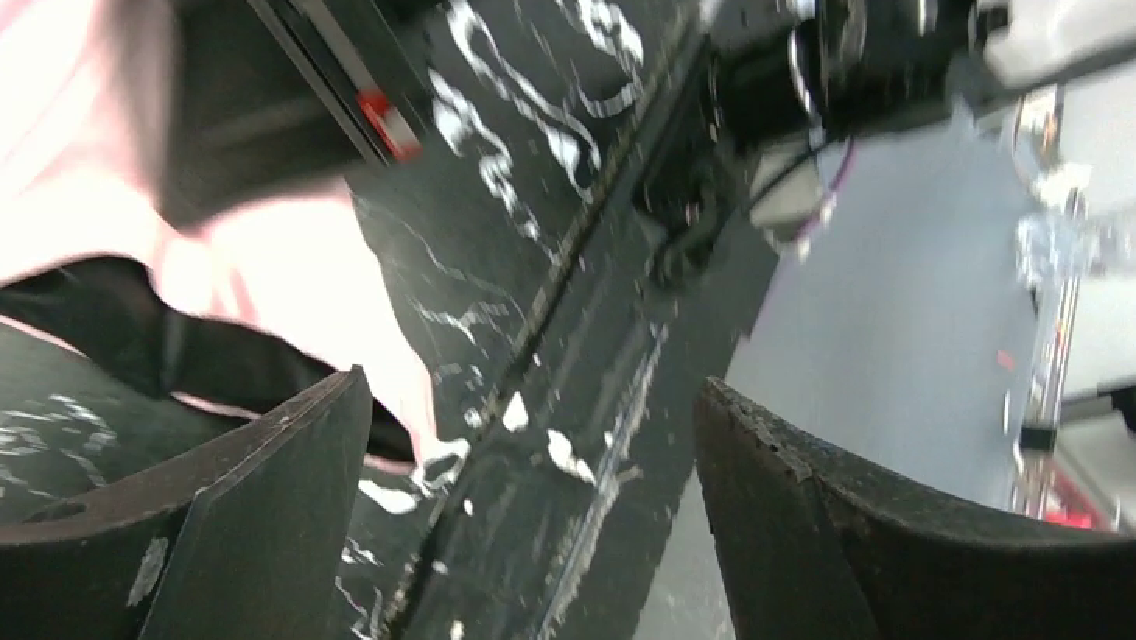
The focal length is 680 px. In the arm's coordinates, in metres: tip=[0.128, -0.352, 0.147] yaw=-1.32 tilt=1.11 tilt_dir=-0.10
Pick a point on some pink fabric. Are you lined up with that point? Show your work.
Pink fabric: at (31, 31)
Spot straight below the gripper: (329, 387)
Offset right in the picture ≈ -0.100 m
Offset up in the picture ≈ 0.109 m
Picture right, in the arm's axes = (cos(yaw), sin(yaw)) = (cos(-1.32), sin(-1.32)) = (0.248, -0.969)
Picture up, in the arm's axes = (-sin(yaw), cos(yaw)) = (0.969, 0.248)
Move = offset right * picture right + offset up * picture up = -0.100 * (0.248, -0.969) + 0.109 * (0.969, 0.248) = (0.081, 0.124) m
Target = tip + move = (0.128, -0.352) + (0.081, 0.124) = (0.209, -0.228) m
Length of the move = sqrt(0.081^2 + 0.124^2) = 0.148 m
Lined up (within 0.02 m)? 0.148 >= 0.02, so no
